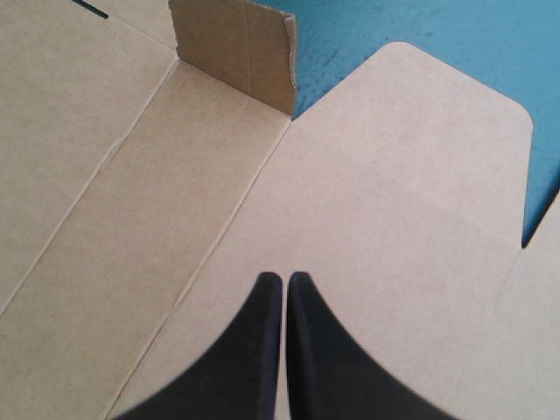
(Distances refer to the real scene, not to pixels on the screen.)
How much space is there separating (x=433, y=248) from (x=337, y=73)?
147mm

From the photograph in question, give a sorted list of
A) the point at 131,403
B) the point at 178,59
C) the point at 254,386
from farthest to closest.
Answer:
the point at 178,59 → the point at 131,403 → the point at 254,386

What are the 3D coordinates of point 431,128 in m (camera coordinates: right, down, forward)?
(0.114, -0.046, 0.323)

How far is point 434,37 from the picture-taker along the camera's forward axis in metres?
0.336

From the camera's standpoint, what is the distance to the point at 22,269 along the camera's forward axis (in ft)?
0.977

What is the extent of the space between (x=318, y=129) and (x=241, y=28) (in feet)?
0.317

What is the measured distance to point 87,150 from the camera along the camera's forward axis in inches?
12.37

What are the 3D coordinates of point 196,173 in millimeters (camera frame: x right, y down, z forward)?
(-60, -11, 312)

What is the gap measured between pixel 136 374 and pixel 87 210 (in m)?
0.116

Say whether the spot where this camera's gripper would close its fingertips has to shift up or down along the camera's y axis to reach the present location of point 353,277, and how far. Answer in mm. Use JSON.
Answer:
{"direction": "down", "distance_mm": 29}

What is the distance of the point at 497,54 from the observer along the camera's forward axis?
33.4 centimetres

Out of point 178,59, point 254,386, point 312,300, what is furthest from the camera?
point 178,59

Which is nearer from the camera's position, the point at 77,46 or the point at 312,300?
the point at 312,300

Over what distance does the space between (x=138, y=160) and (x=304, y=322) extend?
252 mm

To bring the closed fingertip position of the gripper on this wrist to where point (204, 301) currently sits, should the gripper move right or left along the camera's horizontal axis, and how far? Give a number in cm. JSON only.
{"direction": "left", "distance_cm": 5.2}

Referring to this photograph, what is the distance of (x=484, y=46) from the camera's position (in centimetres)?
33.5

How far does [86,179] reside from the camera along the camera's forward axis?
0.310 metres

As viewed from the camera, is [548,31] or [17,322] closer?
[17,322]

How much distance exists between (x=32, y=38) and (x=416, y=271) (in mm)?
330

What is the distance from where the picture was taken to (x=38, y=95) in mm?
321

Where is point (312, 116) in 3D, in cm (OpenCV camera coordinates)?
(2.5, -5.4, 32.2)

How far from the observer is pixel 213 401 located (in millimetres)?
63

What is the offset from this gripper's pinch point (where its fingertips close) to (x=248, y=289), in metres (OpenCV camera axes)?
(-0.022, 0.037, 0.176)

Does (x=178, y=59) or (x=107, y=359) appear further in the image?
(x=178, y=59)

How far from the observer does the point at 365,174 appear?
315 millimetres

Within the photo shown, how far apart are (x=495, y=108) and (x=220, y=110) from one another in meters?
0.206

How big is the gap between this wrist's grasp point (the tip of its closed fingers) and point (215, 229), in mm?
189
